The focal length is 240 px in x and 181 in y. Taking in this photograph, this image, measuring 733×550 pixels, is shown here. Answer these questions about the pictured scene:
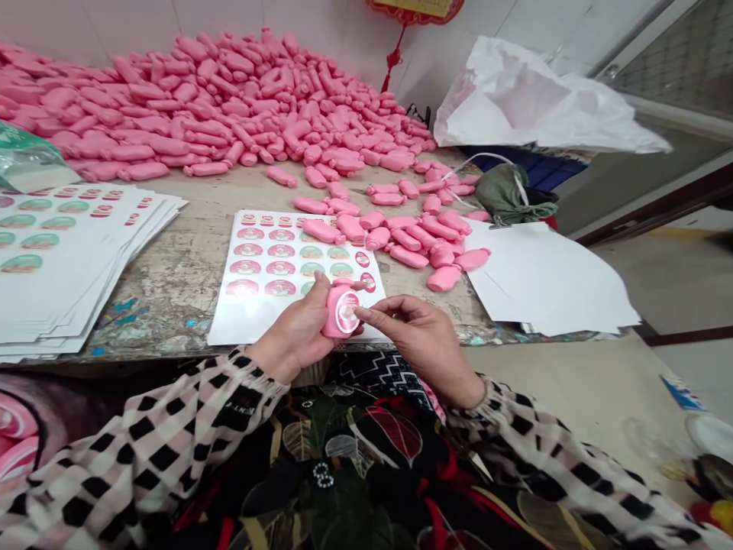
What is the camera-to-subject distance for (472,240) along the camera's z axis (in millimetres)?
571

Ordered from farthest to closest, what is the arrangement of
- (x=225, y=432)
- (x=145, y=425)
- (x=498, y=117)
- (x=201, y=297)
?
(x=498, y=117)
(x=201, y=297)
(x=225, y=432)
(x=145, y=425)

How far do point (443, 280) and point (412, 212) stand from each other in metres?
0.255

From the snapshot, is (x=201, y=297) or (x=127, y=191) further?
(x=127, y=191)

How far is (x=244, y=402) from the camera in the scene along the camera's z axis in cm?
17.7

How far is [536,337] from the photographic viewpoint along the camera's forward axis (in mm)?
442

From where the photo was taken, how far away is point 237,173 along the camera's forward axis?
0.506 metres

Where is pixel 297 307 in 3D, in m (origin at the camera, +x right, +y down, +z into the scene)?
(-0.070, 0.044, 0.233)

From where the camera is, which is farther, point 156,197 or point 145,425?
point 156,197

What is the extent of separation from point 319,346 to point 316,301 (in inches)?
2.30

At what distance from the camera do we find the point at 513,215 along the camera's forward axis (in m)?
0.641

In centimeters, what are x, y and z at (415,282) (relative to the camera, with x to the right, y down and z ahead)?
(8.4, 1.8, 44.5)

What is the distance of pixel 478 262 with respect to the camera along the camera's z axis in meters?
0.509

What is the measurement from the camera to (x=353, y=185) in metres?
0.614

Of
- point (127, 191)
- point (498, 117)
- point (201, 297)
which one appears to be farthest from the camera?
point (498, 117)

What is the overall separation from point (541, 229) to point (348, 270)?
503 mm

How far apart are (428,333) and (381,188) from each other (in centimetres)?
52.0

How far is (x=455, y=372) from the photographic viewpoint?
8.60 inches

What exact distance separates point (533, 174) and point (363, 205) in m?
0.893

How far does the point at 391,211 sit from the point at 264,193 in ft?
0.962

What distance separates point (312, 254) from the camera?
40.5cm

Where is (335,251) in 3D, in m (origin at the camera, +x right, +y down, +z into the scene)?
(-0.058, -0.056, 0.425)

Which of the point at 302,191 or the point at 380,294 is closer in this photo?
the point at 380,294
